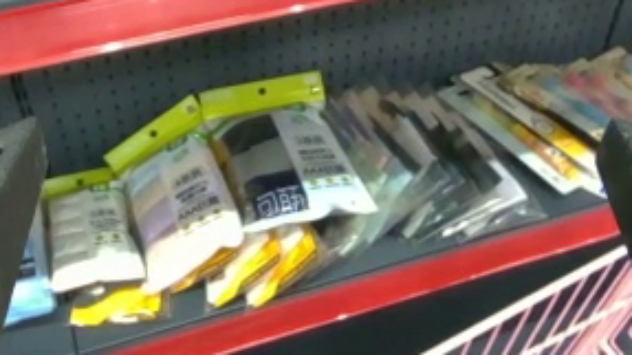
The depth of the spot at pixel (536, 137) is 96.4 cm.
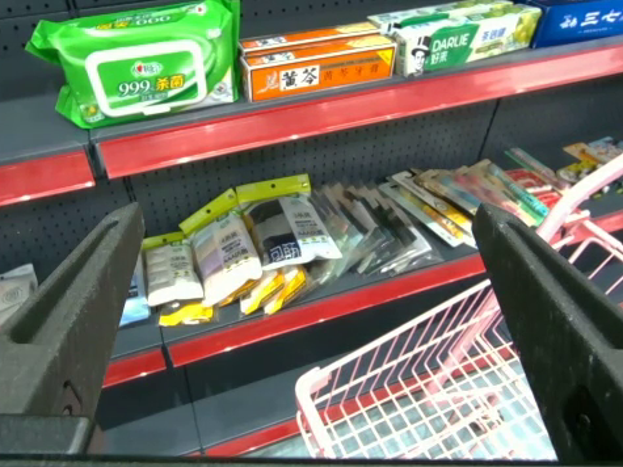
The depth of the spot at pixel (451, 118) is 103.0 cm.
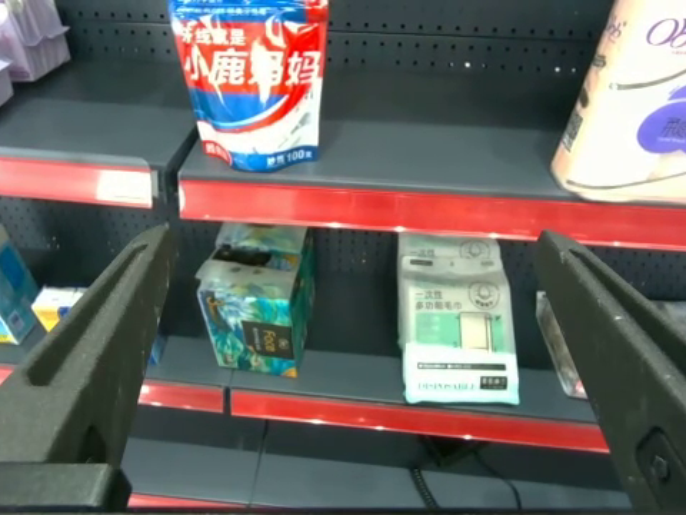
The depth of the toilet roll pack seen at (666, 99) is 39.0 cm.
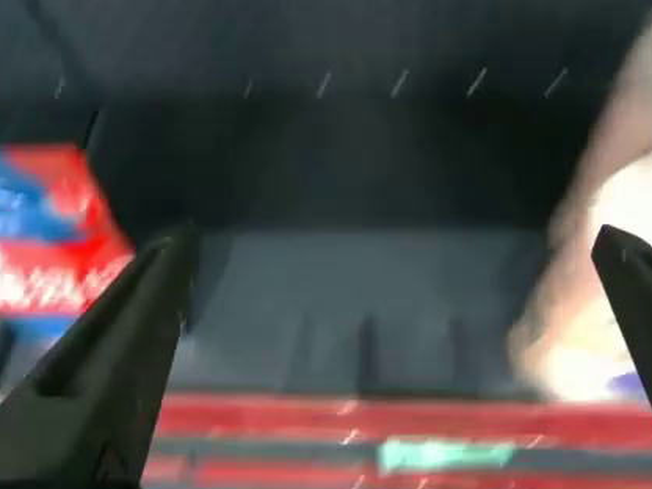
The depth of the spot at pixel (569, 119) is 46.3 cm.
